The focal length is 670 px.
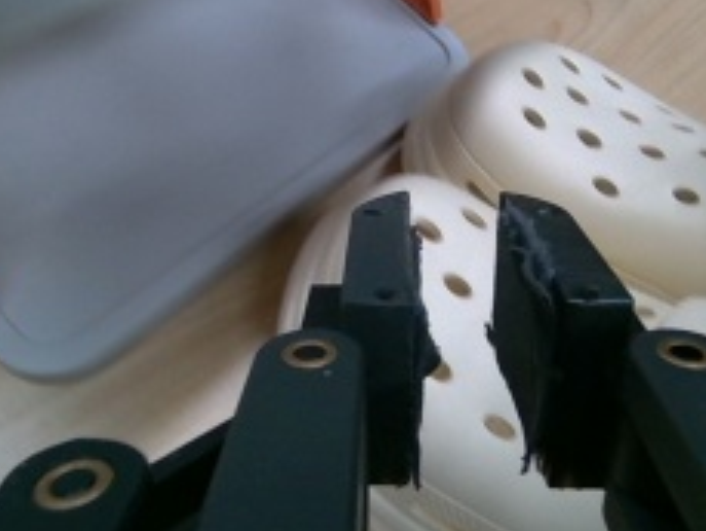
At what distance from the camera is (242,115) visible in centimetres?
28.0

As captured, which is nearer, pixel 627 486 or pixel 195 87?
pixel 627 486

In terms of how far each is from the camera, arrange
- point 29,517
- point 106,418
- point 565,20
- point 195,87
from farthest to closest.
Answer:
point 565,20 → point 195,87 → point 106,418 → point 29,517

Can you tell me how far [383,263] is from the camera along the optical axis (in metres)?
0.087

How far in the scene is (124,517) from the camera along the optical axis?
0.187 ft

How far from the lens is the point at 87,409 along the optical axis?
227mm

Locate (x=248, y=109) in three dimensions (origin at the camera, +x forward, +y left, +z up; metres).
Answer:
(0.282, 0.044, 0.066)

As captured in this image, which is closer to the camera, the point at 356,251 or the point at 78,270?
the point at 356,251

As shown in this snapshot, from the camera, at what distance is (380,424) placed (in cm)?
8.1

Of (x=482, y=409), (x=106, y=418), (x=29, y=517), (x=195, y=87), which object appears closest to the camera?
(x=29, y=517)

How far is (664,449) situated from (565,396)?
1.7cm

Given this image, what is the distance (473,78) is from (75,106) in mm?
154

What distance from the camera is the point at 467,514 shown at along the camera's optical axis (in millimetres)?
194

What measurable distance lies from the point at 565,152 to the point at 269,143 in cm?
11.9

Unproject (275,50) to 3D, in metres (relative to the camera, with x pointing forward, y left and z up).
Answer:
(0.298, 0.034, 0.096)

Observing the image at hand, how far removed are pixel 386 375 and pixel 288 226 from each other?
0.197 meters

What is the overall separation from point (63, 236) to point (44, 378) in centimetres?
5.0

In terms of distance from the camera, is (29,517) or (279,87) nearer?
(29,517)

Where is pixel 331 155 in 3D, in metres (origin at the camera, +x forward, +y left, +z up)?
(0.283, 0.009, 0.046)

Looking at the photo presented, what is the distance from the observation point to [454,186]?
0.252 m

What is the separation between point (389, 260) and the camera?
87mm

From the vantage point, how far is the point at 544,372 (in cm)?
8.1

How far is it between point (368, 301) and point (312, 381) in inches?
0.52
